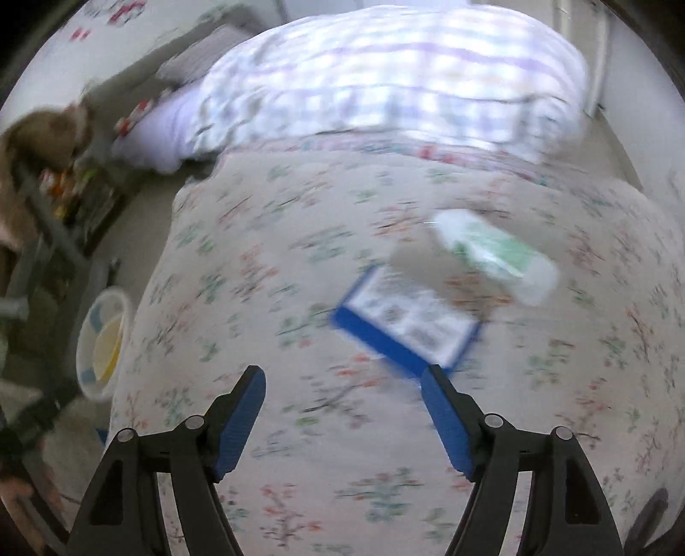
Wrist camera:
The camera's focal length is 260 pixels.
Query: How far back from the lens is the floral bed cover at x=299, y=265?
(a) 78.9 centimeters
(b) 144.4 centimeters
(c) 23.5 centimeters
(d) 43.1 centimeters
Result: c
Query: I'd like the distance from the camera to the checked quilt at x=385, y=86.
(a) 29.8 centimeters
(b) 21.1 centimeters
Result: b
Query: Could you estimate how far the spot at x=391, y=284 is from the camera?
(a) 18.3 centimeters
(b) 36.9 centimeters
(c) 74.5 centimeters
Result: a
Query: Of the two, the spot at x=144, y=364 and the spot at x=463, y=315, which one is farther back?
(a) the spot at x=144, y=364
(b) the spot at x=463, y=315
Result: a
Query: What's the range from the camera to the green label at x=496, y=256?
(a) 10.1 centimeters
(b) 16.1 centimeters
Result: b
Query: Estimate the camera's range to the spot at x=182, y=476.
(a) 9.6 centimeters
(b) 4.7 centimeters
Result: b
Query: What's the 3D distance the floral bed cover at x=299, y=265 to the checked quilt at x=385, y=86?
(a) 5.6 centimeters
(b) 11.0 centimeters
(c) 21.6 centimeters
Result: c
